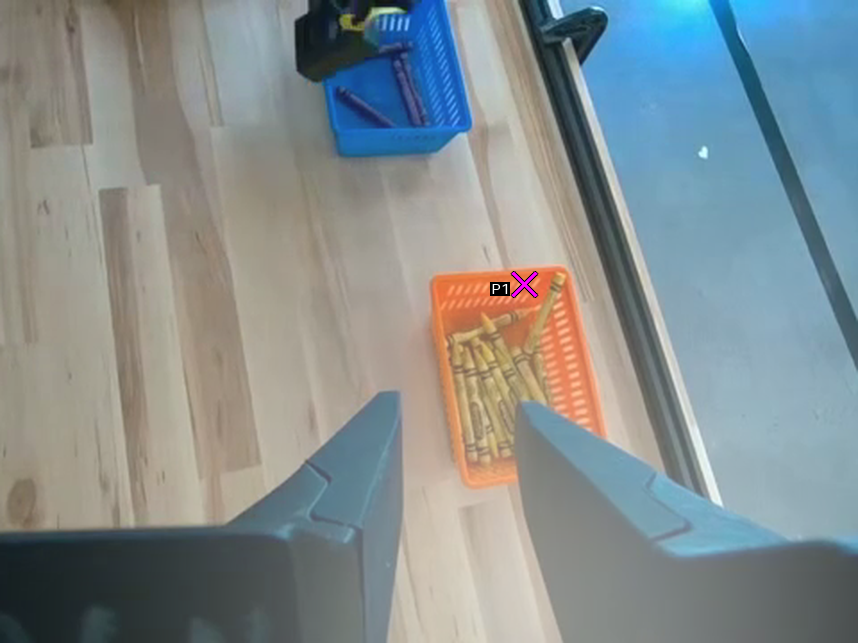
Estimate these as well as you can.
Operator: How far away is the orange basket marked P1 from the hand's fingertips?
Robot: 35.1 centimeters.
